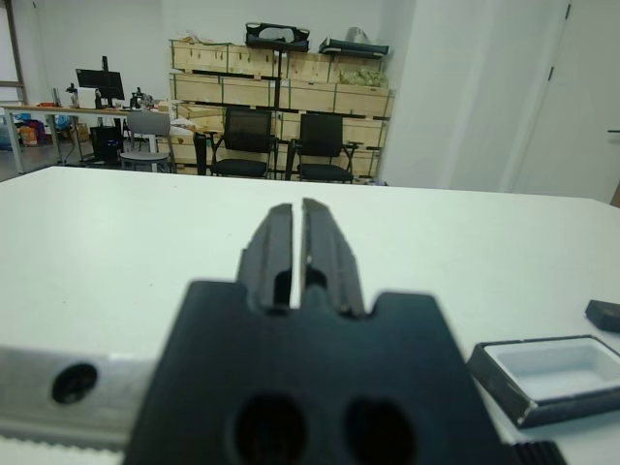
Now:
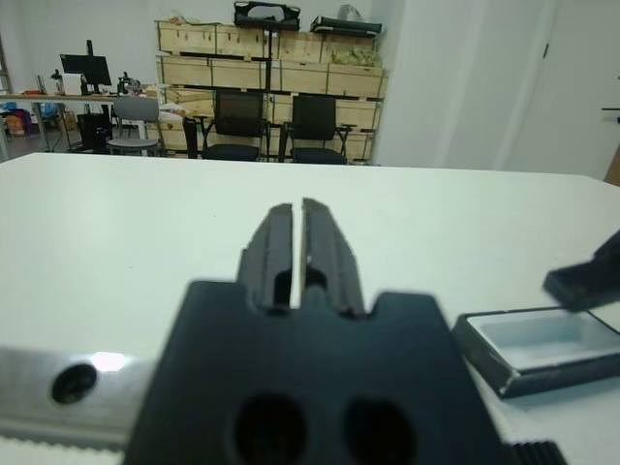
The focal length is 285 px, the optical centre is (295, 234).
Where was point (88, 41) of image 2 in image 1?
[104, 57]
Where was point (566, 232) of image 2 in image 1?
[576, 258]
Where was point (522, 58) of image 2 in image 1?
[527, 81]
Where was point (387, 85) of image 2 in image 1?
[393, 105]
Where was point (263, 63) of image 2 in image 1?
[273, 82]
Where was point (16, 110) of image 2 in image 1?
[31, 121]
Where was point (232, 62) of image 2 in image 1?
[243, 80]
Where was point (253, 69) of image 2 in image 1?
[262, 87]
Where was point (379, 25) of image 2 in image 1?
[386, 47]
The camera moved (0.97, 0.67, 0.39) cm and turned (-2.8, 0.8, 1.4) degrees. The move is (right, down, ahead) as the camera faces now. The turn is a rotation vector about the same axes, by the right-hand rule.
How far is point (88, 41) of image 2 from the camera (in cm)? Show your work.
Same point in image 1: (104, 57)
Lens distortion: small
With the camera's turn undone = (104, 57) rotated by (2.8, -0.8, -1.4) degrees = (87, 40)
Shift in x = 87 − 88 = -1 px, too small to triangulate
Depth ≈ 307.5 cm
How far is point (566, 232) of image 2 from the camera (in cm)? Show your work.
Same point in image 1: (576, 258)
Lens distortion: too large to triangulate
Depth ≈ 40.6 cm
